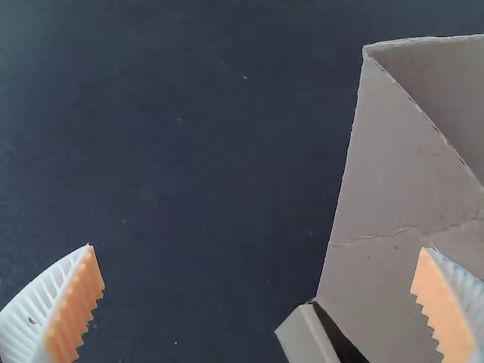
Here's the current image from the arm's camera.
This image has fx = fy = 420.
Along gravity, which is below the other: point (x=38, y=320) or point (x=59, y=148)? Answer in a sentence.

The one that's lower is point (x=59, y=148).

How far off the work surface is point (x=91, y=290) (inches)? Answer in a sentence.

Measured up from the work surface, point (x=91, y=290) is at 5.6 inches.

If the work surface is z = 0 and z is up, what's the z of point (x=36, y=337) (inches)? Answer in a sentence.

Relative to the work surface, the height of point (x=36, y=337) is 6.8 inches.

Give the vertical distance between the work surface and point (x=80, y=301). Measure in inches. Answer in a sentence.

Relative to the work surface, the height of point (x=80, y=301) is 5.9 inches.

